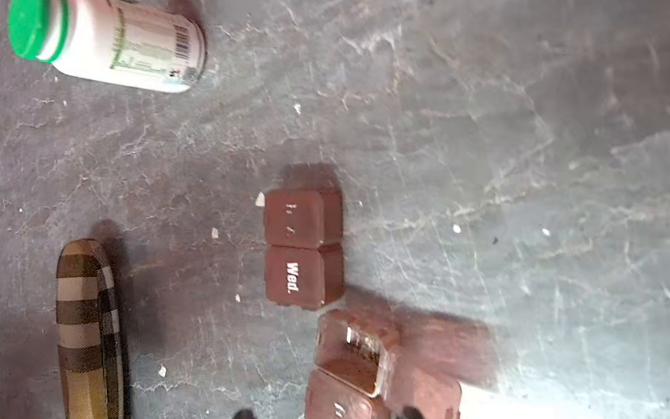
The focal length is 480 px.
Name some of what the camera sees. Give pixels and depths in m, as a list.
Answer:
- striped case [89, 342]: 0.369 m

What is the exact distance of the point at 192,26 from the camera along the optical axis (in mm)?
315

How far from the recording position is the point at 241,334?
12.48 inches

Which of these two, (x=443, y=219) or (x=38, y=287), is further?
(x=38, y=287)

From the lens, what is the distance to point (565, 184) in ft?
0.660

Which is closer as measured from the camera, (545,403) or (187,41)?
(545,403)

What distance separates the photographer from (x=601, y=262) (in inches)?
7.71

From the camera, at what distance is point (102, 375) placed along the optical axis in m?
0.372

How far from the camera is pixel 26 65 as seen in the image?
487mm

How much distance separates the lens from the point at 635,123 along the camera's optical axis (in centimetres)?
18.5

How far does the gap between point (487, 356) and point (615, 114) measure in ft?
0.362

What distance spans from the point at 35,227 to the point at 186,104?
0.260 meters

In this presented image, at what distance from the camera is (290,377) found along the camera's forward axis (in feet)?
0.966

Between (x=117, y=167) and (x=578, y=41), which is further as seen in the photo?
(x=117, y=167)

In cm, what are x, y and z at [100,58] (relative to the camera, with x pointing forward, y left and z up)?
(26.7, 13.5, 8.2)

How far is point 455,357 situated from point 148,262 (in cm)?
24.5

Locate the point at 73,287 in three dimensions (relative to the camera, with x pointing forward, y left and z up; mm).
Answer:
(372, 202, -55)

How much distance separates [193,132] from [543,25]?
232 mm
